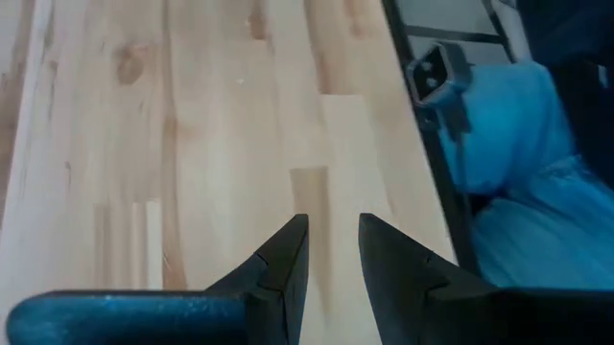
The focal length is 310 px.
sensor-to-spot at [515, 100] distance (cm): 45.9
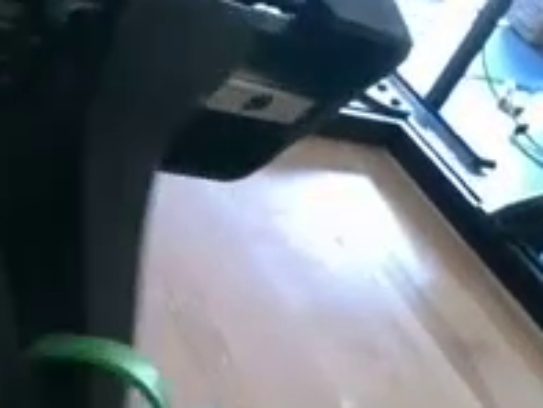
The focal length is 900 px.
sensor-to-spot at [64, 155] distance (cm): 13.2
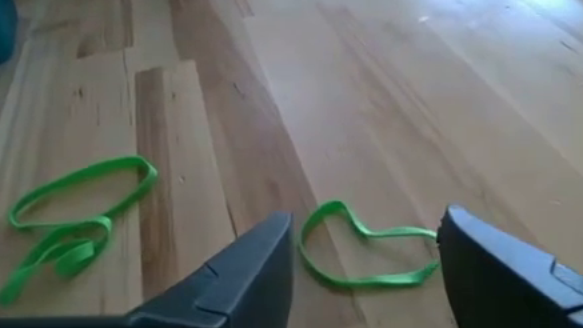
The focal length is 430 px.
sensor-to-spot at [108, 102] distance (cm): 30.3
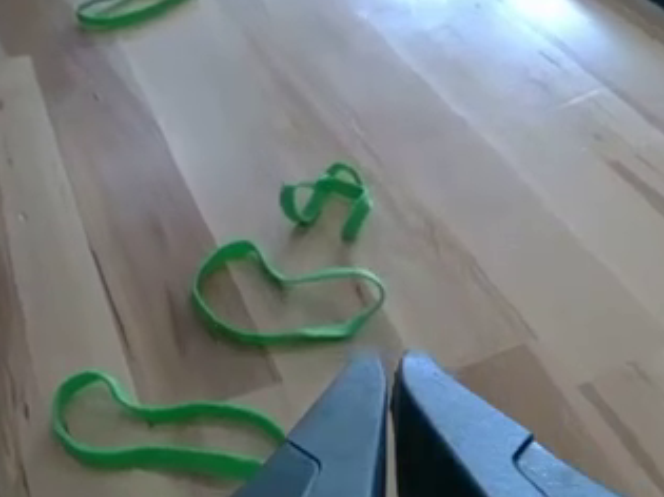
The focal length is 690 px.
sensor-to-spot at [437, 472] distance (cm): 7.5
